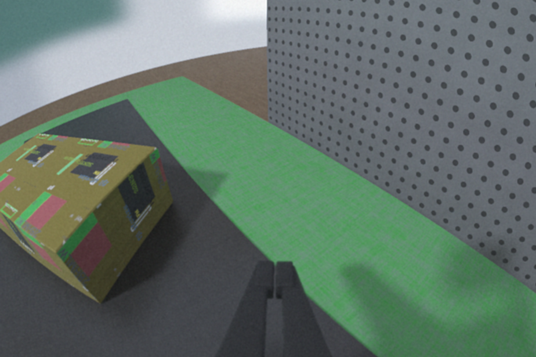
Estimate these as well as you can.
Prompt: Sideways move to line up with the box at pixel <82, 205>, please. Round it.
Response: Roughly 12 centimetres to the left for the box at pixel <82, 205>.

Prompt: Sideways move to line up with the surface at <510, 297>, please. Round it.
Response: Roughly 17 centimetres to the right for the surface at <510, 297>.

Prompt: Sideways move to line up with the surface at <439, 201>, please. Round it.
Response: Roughly 30 centimetres to the right for the surface at <439, 201>.

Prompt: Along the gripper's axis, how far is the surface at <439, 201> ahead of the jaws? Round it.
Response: It's 32 centimetres.

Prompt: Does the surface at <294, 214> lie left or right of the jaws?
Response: Right!

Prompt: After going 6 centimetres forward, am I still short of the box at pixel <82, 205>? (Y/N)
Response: N.

